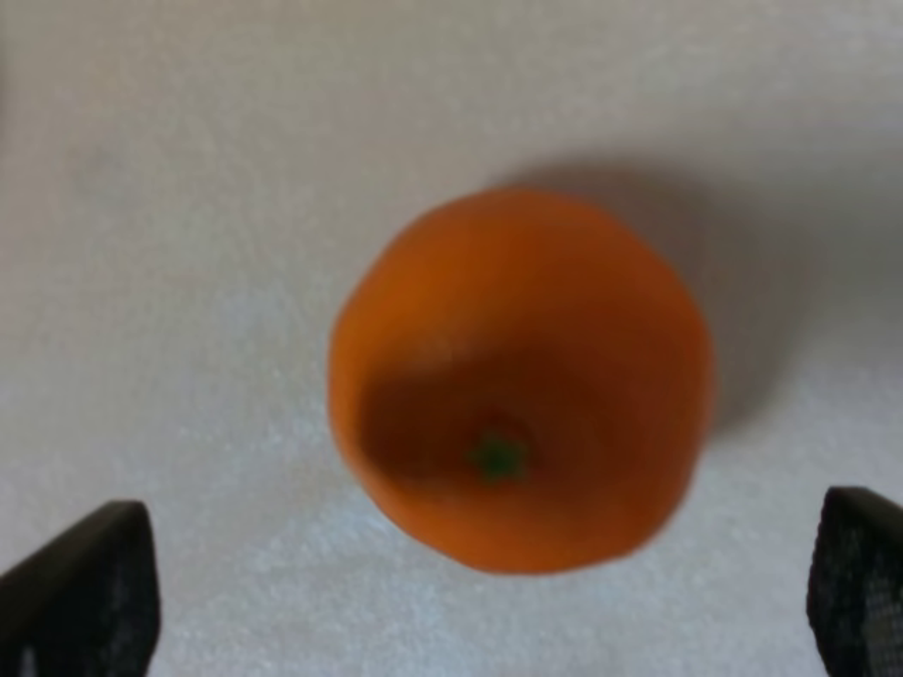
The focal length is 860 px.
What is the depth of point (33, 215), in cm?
20.5
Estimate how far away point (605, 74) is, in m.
0.175
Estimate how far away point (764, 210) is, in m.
0.181
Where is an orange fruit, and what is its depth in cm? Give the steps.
Position in the image: (522, 380)
Edges: (372, 265), (674, 507)
Apparent span = sqrt((674 - 372)^2 + (507 - 265)^2) = 387 px
True span ≈ 6.8 cm
Distance from the camera = focal length * true span / apparent span = 860 * 6.8 / 387 = 15.1 cm
